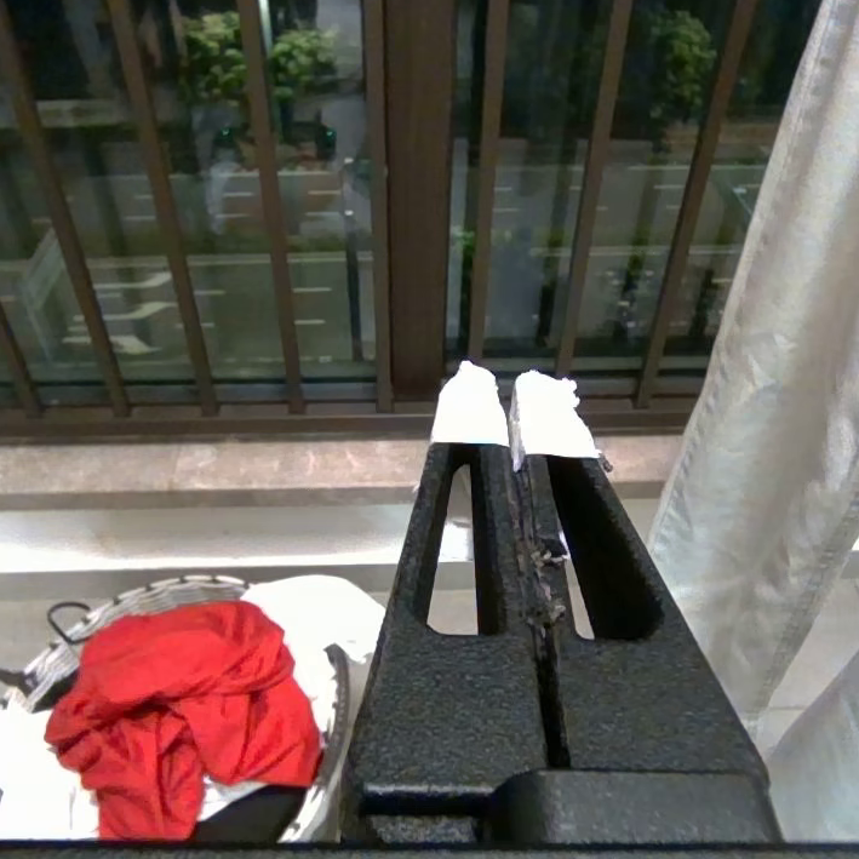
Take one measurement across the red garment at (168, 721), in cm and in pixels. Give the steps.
Physical size ~ 22.2 cm
Edge pixels: (65, 766), (292, 668)
Size in the image = sqrt((292 - 65)**2 + (766 - 668)**2) = 247 px
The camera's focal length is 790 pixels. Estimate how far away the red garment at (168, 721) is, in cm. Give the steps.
Distance = focal length * physical size / size in the image = 790 * 22.2 / 247 = 71.0 cm
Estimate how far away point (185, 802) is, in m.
0.715
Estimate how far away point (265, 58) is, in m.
0.818
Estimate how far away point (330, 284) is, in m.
1.029
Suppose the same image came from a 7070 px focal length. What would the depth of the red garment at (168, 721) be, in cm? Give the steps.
Distance = focal length * physical size / size in the image = 7070 * 22.2 / 247 = 635.4 cm
